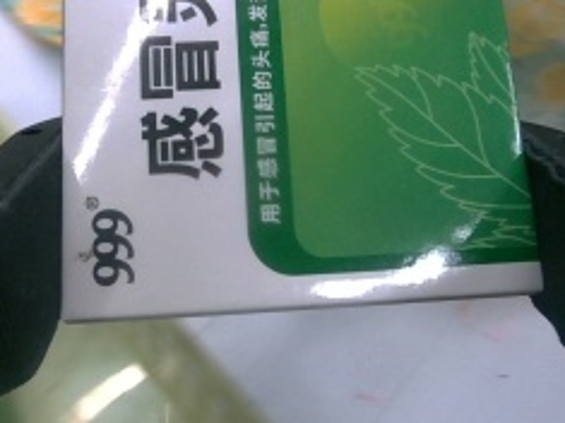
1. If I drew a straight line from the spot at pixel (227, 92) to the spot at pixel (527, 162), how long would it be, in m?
0.046
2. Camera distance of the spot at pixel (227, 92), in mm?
76
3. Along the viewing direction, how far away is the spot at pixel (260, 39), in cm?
7.8
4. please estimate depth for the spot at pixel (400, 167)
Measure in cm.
7.8
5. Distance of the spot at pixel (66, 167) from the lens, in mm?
73
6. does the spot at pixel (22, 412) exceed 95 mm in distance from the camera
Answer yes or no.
yes
